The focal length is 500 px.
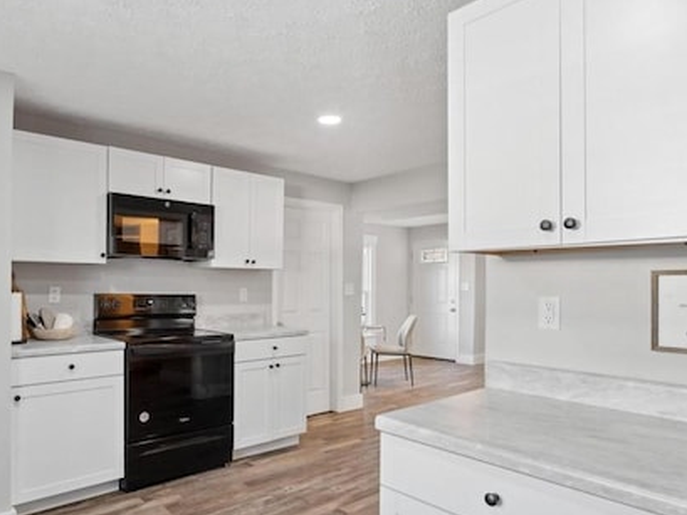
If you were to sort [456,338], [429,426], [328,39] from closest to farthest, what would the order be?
[429,426] → [328,39] → [456,338]

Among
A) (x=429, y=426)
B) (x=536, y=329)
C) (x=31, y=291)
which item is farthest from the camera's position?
(x=31, y=291)

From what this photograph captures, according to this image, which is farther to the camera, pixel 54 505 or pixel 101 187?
pixel 101 187

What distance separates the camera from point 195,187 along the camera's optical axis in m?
3.58

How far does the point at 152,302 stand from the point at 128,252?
594 millimetres

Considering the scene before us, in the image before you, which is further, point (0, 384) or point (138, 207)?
point (138, 207)

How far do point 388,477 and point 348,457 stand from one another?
236cm

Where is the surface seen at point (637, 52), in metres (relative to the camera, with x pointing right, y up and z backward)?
(0.73, 0.51, -1.37)

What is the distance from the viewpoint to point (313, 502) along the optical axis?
112 inches

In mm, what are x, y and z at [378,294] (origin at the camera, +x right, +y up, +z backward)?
(558, -636, -8427)

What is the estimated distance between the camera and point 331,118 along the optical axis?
327 centimetres

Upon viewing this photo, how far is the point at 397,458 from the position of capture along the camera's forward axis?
141cm

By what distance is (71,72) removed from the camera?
2.53 metres

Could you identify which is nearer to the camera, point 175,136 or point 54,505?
point 54,505

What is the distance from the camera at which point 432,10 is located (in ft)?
6.82

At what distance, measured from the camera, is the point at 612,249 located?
5.44 ft

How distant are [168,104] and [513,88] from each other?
2.13 meters

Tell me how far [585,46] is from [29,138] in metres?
2.82

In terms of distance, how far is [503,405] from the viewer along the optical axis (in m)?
1.63

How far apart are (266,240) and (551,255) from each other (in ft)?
8.53

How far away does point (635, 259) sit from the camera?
1.62 m

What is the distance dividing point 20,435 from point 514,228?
8.42 feet

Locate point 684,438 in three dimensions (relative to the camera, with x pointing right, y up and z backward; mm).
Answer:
(850, -460, -1317)
